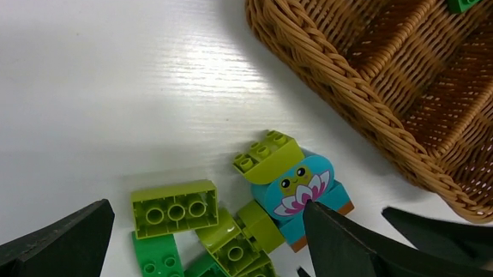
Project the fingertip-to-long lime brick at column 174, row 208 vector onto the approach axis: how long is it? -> 0.061 m
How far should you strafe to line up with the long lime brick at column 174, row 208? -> 0.029 m left
